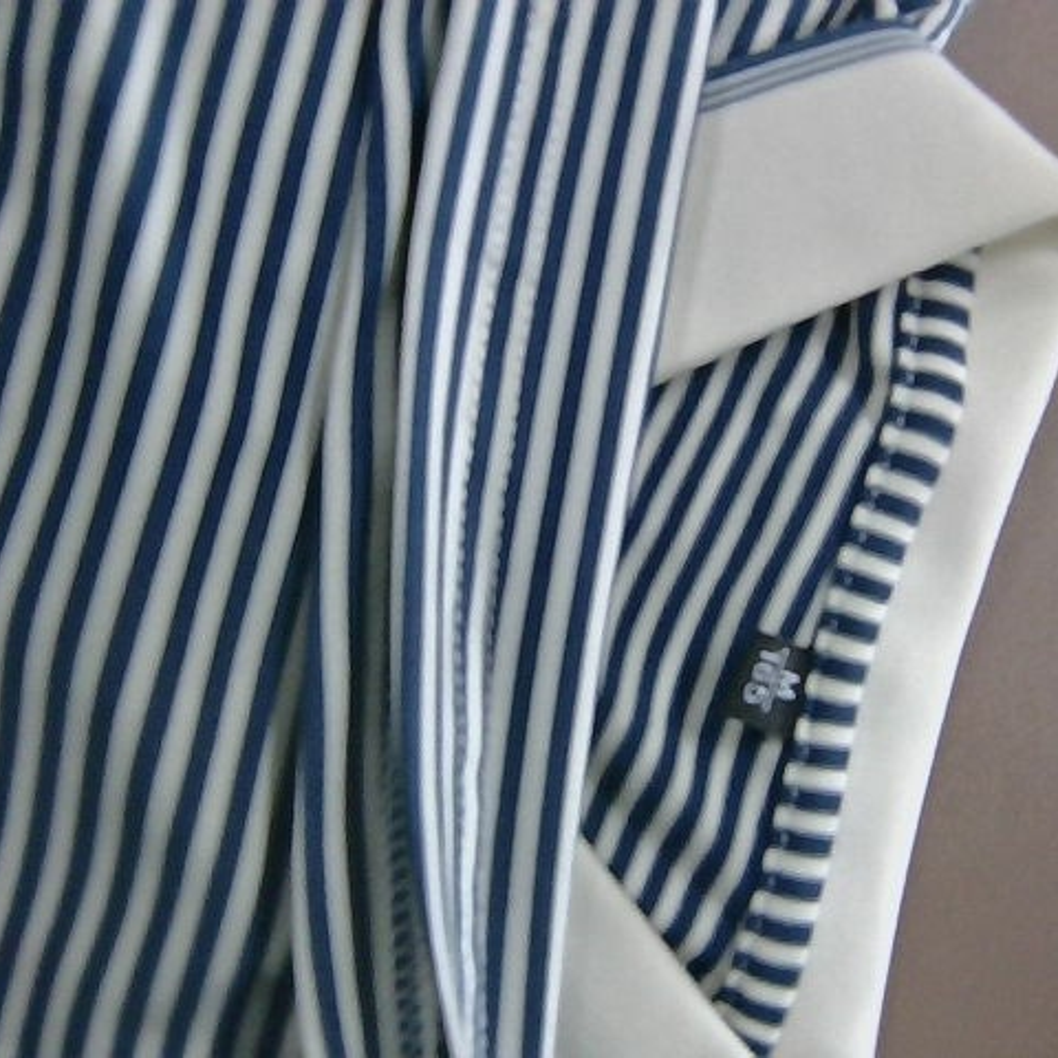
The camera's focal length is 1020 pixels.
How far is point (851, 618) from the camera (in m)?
0.158
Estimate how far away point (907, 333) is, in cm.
16.0
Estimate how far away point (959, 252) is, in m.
0.155
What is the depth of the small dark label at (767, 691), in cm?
15.7
